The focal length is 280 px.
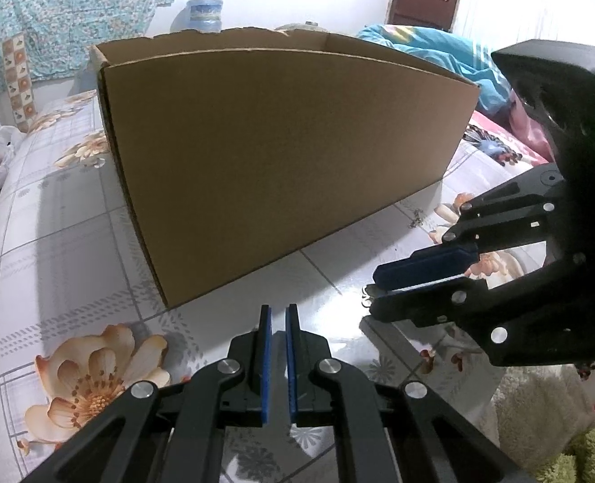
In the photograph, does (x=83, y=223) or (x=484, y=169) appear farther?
(x=484, y=169)

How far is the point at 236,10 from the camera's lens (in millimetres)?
1477

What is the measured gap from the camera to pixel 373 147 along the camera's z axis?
13.8 cm

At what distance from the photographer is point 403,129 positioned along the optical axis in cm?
14.5

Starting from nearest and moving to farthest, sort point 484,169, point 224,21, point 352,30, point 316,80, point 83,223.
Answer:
point 316,80
point 83,223
point 484,169
point 224,21
point 352,30

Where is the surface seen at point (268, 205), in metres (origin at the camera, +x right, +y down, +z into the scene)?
(-0.012, -0.015, 0.118)

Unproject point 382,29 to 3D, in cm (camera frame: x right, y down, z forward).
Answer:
(31.0, -73.2, 71.6)

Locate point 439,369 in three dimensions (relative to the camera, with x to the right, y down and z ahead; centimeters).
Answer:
(7.7, 6.8, 12.2)

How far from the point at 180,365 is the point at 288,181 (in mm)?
95

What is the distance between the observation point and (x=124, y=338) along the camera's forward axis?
0.11 m

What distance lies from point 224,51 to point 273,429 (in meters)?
0.13

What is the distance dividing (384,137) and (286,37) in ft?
0.77

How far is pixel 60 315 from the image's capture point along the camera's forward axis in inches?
4.06

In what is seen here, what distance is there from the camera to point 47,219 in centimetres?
14.5

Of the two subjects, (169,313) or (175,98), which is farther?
(169,313)

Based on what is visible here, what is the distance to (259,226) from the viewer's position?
12.4 cm

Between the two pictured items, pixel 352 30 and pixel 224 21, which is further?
pixel 352 30

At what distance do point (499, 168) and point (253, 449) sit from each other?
0.39 m

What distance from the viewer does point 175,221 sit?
0.300 ft

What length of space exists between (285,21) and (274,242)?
243.4 centimetres

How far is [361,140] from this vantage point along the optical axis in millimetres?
126

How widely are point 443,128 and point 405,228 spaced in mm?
88

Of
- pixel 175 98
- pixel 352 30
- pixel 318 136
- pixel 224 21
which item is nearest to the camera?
pixel 175 98
